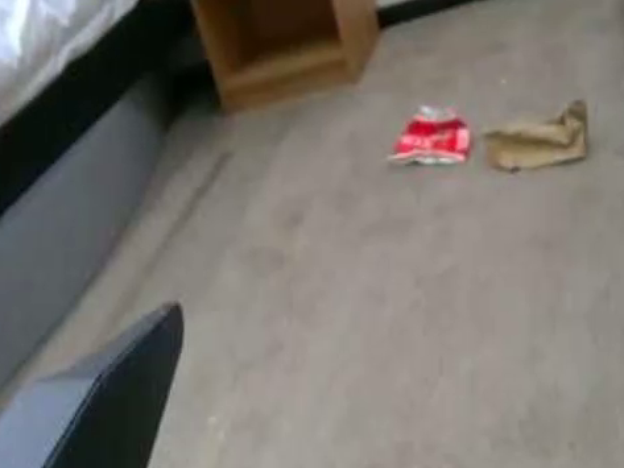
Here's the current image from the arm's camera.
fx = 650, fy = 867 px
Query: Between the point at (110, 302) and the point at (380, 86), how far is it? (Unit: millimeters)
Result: roughly 747 mm
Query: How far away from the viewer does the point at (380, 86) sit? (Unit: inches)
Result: roughly 64.2 in
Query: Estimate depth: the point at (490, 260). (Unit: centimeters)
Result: roughly 96.6 cm
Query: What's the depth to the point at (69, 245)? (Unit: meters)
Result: roughly 1.364 m
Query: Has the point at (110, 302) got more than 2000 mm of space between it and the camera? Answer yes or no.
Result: no
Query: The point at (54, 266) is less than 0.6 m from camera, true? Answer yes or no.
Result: no
